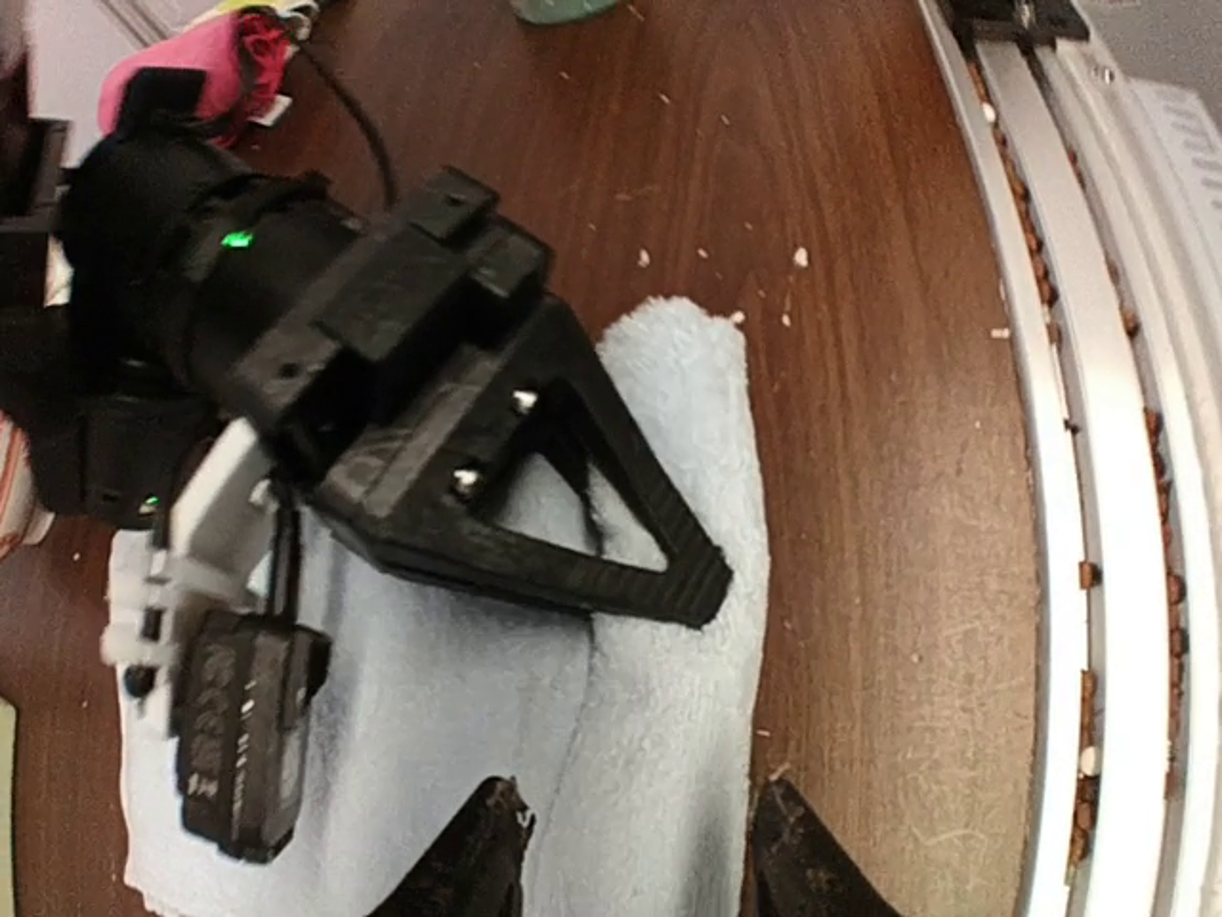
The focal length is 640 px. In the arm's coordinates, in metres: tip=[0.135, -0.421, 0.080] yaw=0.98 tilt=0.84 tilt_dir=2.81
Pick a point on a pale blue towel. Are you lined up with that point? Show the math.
Pale blue towel: at (678, 402)
Going straight down, the gripper lands at: (693, 781)
Offset right in the image ≈ 0.000 m
Offset up in the image ≈ 0.093 m
Image right, in the arm's axes = (cos(yaw), sin(yaw)) = (cos(0.98), sin(0.98)) = (0.557, 0.830)
Image up, in the arm's axes = (-sin(yaw), cos(yaw)) = (-0.830, 0.557)
Move = offset right × image right + offset up × image up = 0.000 × (0.557, 0.830) + 0.093 × (-0.830, 0.557) = (-0.077, 0.052) m
Target = tip + move = (0.135, -0.421) + (-0.077, 0.052) = (0.058, -0.369) m
Length of the move = √((-0.077)² + 0.052²) = 0.093 m
Lined up (within 0.02 m)? 0.093 ≥ 0.02, so no
